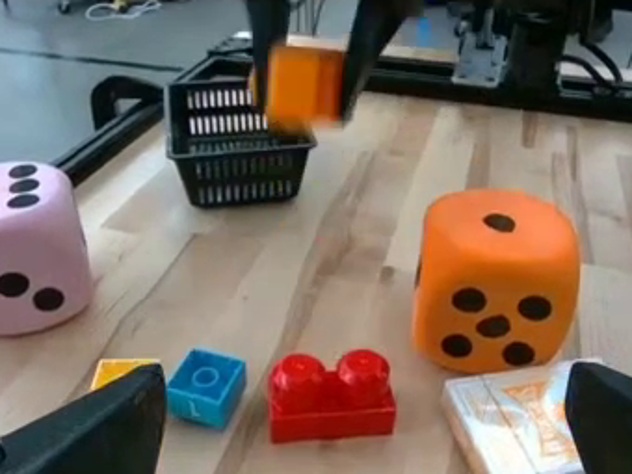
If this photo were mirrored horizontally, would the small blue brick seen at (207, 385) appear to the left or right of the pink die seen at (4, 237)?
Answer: left
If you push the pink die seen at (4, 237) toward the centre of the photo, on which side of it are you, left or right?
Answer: left
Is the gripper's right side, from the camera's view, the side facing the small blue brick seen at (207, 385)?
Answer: no
